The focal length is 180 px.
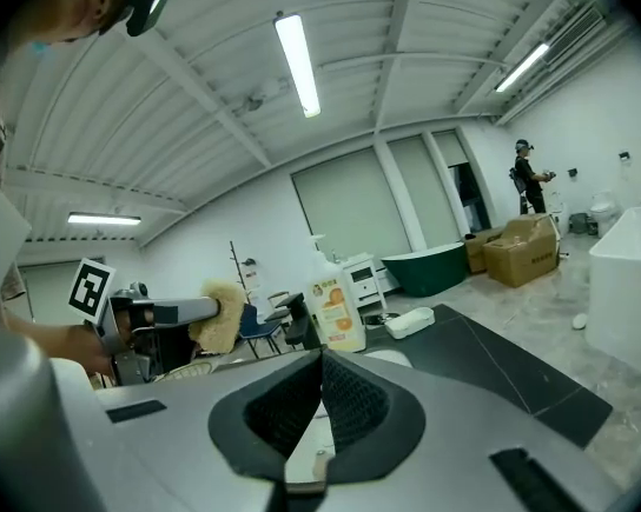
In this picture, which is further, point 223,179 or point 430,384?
point 223,179

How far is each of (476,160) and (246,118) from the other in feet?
12.68

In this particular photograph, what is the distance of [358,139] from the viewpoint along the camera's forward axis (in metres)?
2.84

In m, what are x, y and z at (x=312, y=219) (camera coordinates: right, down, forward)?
(-0.135, -0.641, 3.082)

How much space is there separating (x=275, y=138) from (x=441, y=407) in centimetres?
310.2

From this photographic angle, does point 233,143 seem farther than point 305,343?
Yes

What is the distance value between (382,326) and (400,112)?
3.48 m

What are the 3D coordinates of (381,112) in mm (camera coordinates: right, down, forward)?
(903, -2187, 2212)

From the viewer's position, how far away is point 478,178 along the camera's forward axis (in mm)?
2572

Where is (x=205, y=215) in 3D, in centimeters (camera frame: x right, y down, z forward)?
(-229.3, -81.7, 318.4)

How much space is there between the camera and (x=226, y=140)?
205.4cm

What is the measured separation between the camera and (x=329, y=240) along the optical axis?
3066mm

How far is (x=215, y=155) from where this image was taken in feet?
7.34

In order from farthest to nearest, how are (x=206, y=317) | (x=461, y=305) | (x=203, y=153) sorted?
(x=203, y=153) → (x=461, y=305) → (x=206, y=317)

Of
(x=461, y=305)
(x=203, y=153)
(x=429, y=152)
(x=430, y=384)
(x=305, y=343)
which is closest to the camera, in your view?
(x=430, y=384)

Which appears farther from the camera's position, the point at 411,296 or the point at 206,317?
the point at 411,296

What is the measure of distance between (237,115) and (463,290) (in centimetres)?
358.4

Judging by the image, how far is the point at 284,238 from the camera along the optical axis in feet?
10.08

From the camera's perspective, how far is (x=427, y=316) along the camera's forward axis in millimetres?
400

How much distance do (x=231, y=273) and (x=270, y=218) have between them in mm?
1270

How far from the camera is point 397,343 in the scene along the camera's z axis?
383 mm

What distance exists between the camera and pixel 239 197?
311.7 centimetres

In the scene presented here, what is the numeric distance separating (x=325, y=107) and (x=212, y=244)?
119.66 inches
